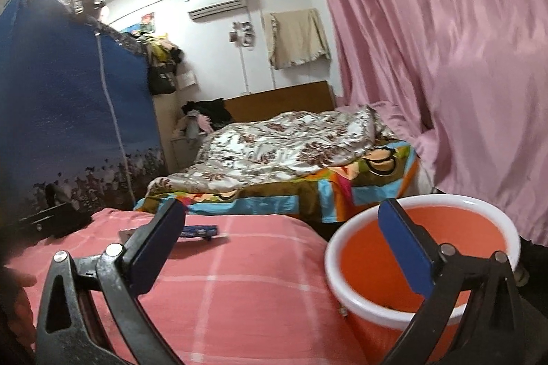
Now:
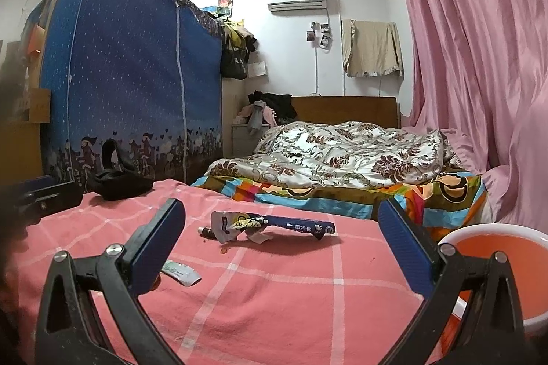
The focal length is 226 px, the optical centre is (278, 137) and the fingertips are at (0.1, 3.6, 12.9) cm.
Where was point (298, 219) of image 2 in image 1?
[196, 226]
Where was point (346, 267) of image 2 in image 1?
[225, 264]
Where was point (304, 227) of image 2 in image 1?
[188, 235]
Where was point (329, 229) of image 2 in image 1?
[212, 232]
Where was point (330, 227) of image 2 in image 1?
[212, 230]
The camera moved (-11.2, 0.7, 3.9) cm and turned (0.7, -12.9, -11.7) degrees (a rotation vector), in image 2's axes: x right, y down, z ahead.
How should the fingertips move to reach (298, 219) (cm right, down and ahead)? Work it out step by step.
In image 1: (196, 226)
Lens distortion: too large to triangulate
Depth by eye: about 26.1 cm
Right of the camera: about 2.5 cm
Down from the camera: about 10.1 cm
From the fingertips = (right, down, depth) - fingertips = (2.5, 10.1, 26.1) - (0.1, 3.6, 12.9) = (2.4, 6.5, 13.2) cm
Between the fingers? no
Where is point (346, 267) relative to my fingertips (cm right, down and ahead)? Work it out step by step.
In image 1: (225, 264)
Lens distortion: too large to triangulate
Depth by eye: about 19.9 cm
Right of the camera: about 7.1 cm
Down from the camera: about 13.6 cm
From the fingertips = (right, down, depth) - fingertips = (7.1, 13.6, 19.9) - (0.1, 3.6, 12.9) = (7.0, 10.0, 7.0) cm
Between the fingers? no
